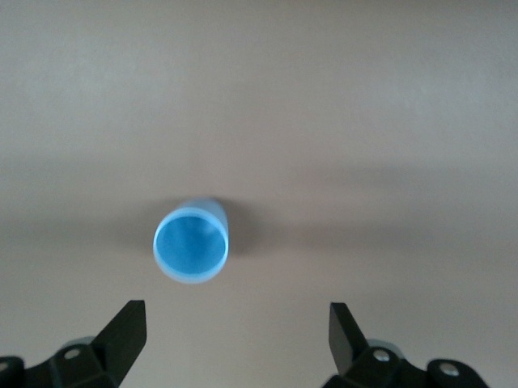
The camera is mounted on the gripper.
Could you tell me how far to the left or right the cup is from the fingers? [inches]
left by 3.2 inches
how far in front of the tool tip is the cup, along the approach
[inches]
10.2 inches
